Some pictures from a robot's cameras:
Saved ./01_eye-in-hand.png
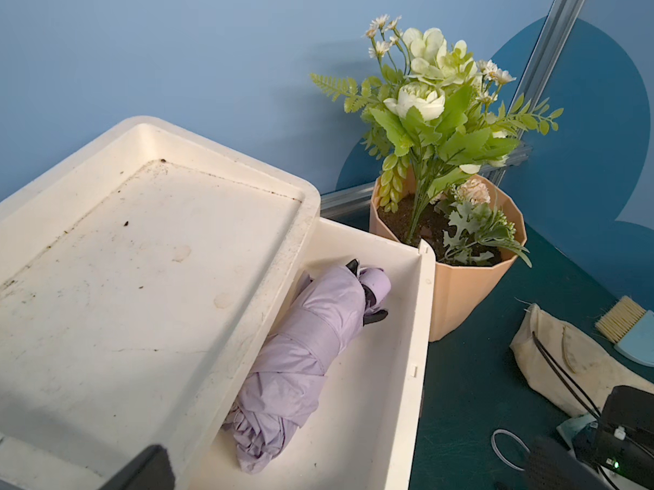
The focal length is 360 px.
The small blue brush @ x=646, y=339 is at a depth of 56.1 cm.
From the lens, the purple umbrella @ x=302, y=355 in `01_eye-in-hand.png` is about 25.8 cm away.
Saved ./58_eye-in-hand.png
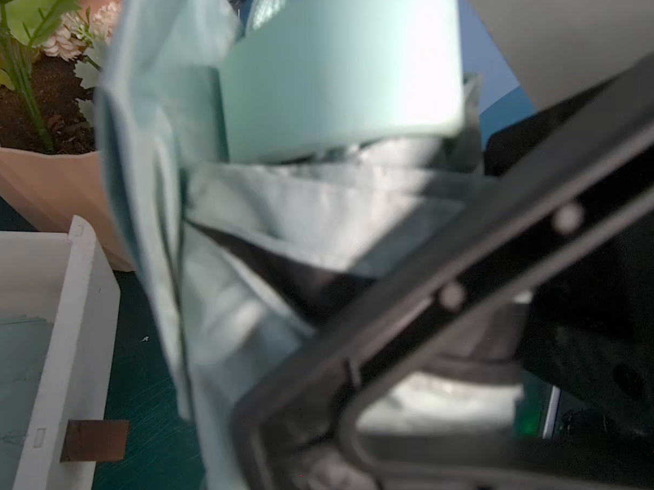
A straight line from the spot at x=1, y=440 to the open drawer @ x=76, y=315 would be 7.2 cm long.
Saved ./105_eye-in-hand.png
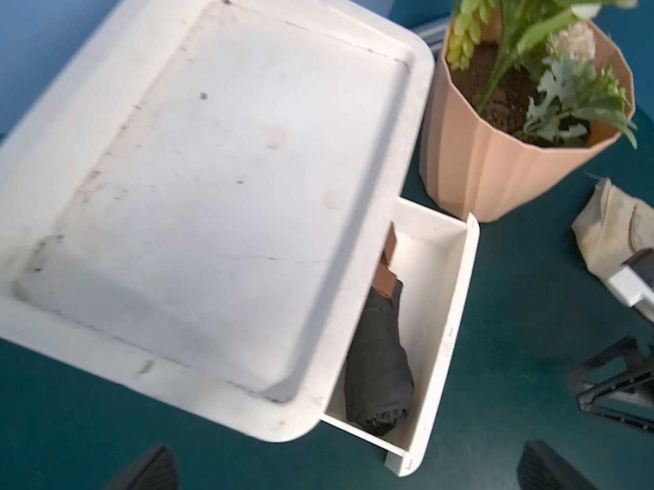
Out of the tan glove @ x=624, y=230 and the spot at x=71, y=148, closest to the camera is the spot at x=71, y=148.
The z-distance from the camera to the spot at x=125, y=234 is 21.6 cm.
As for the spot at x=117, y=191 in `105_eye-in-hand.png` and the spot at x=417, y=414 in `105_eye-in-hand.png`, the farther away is the spot at x=417, y=414 in `105_eye-in-hand.png`.
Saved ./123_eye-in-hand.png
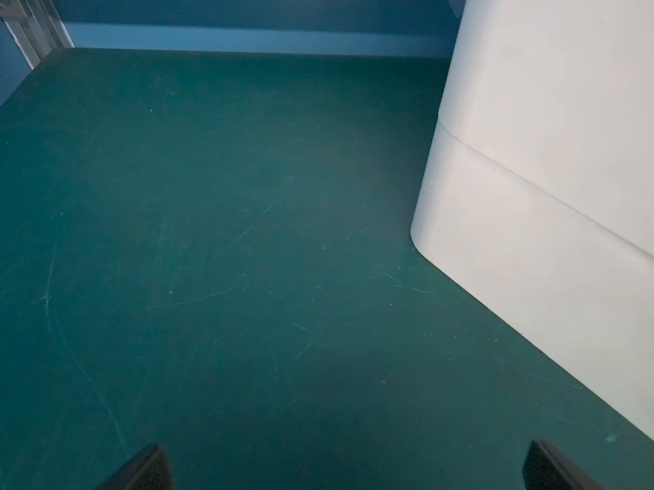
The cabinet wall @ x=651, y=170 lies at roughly 9.9 cm from the camera.
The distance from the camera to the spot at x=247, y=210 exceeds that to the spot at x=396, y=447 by 8.1 cm.
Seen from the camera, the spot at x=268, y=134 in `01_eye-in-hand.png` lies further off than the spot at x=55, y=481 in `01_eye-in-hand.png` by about 35.8 cm.
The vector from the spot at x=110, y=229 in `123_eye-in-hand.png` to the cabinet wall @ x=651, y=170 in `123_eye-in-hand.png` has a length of 25.6 cm.
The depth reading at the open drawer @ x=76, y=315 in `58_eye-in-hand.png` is 22.6 cm.
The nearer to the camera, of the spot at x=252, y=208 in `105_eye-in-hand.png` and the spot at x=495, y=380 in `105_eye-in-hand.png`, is the spot at x=252, y=208 in `105_eye-in-hand.png`.
